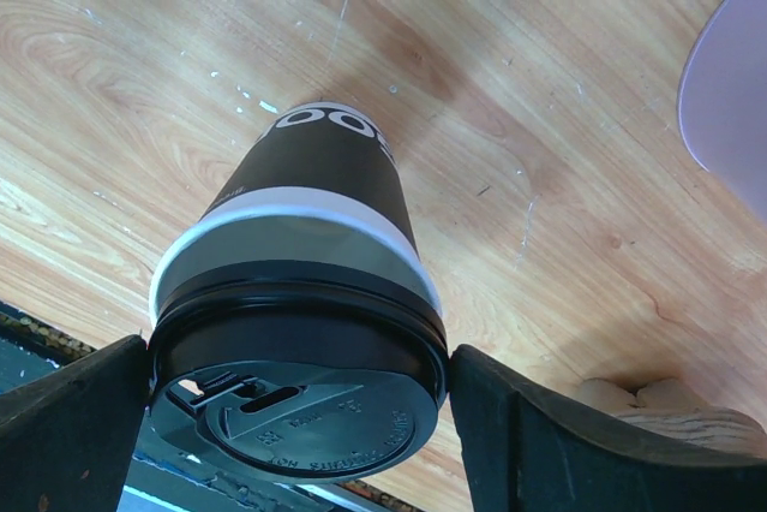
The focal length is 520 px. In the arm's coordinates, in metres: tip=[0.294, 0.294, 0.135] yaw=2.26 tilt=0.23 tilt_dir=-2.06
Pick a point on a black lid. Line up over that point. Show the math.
Black lid: at (306, 410)
Where the gripper would land: (297, 347)
Error right in the picture ≈ 0.006 m
Error up in the picture ≈ 0.004 m
Picture right, in the arm's axes = (cos(yaw), sin(yaw)) = (cos(2.26), sin(2.26)) = (-0.636, 0.772)
Picture up, in the arm's axes = (-sin(yaw), cos(yaw)) = (-0.772, -0.636)
Move = error right * picture right + error up * picture up = 0.006 * (-0.636, 0.772) + 0.004 * (-0.772, -0.636) = (-0.007, 0.002) m
Target = tip + move = (0.294, 0.294) + (-0.007, 0.002) = (0.287, 0.296) m
Length of the move = sqrt((-0.007)^2 + 0.002^2) = 0.007 m
Lined up before moving (within 0.02 m)? 0.007 < 0.02, so yes
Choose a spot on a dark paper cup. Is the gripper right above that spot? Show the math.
Dark paper cup: at (318, 180)
Where the gripper would land: (297, 347)
Error right in the picture ≈ 0.004 m
Error up in the picture ≈ 0.037 m
Picture right, in the arm's axes = (cos(yaw), sin(yaw)) = (cos(2.26), sin(2.26)) = (-0.636, 0.772)
Picture up, in the arm's axes = (-sin(yaw), cos(yaw)) = (-0.772, -0.636)
Move = error right * picture right + error up * picture up = 0.004 * (-0.636, 0.772) + 0.037 * (-0.772, -0.636) = (-0.031, -0.020) m
Target = tip + move = (0.294, 0.294) + (-0.031, -0.020) = (0.263, 0.274) m
Length of the move = sqrt((-0.031)^2 + (-0.020)^2) = 0.037 m
Lined up (within 0.02 m)? 0.037 >= 0.02, so no
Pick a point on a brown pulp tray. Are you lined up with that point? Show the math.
Brown pulp tray: at (678, 410)
Where the gripper would land: (297, 347)
Error right in the picture ≈ 0.192 m
Error up in the picture ≈ -0.121 m
Picture right, in the arm's axes = (cos(yaw), sin(yaw)) = (cos(2.26), sin(2.26)) = (-0.636, 0.772)
Picture up, in the arm's axes = (-sin(yaw), cos(yaw)) = (-0.772, -0.636)
Move = error right * picture right + error up * picture up = 0.192 * (-0.636, 0.772) + (-0.121) * (-0.772, -0.636) = (-0.029, 0.225) m
Target = tip + move = (0.294, 0.294) + (-0.029, 0.225) = (0.265, 0.519) m
Length of the move = sqrt((-0.029)^2 + 0.225^2) = 0.227 m
Lined up (within 0.02 m)? 0.227 >= 0.02, so no
